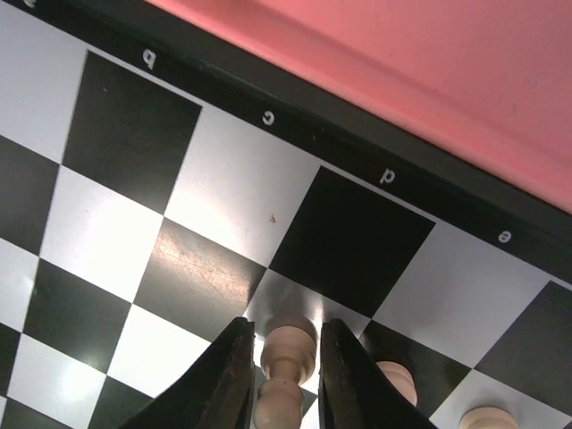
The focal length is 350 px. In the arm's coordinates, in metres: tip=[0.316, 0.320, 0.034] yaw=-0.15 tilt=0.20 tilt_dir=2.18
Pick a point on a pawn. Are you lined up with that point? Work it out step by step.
Pawn: pixel (289, 352)
Spot straight below the gripper: (290, 338)
Offset right in the picture ≈ 0.000 m
Offset up in the picture ≈ -0.001 m
Picture right, in the arm's axes = (cos(yaw), sin(yaw)) = (cos(-0.15), sin(-0.15)) = (0.989, -0.149)
Picture up, in the arm's axes = (-sin(yaw), cos(yaw)) = (0.149, 0.989)
Move = offset right * picture right + offset up * picture up = 0.000 * (0.989, -0.149) + (-0.001) * (0.149, 0.989) = (0.000, -0.001) m
Target = tip + move = (0.316, 0.320) + (0.000, -0.001) = (0.316, 0.319) m
Distance to move = sqrt(0.000^2 + (-0.001)^2) = 0.001 m
Lined up (within 0.02 m)? 0.001 < 0.02, so yes
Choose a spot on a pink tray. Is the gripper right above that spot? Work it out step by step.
Pink tray: pixel (471, 75)
Spot straight below the gripper: (290, 338)
Offset right in the picture ≈ 0.042 m
Offset up in the picture ≈ 0.068 m
Picture right, in the arm's axes = (cos(yaw), sin(yaw)) = (cos(-0.15), sin(-0.15)) = (0.989, -0.149)
Picture up, in the arm's axes = (-sin(yaw), cos(yaw)) = (0.149, 0.989)
Move = offset right * picture right + offset up * picture up = 0.042 * (0.989, -0.149) + 0.068 * (0.149, 0.989) = (0.052, 0.061) m
Target = tip + move = (0.316, 0.320) + (0.052, 0.061) = (0.368, 0.381) m
Distance to move = sqrt(0.052^2 + 0.061^2) = 0.080 m
Lined up (within 0.02 m)? 0.080 >= 0.02, so no
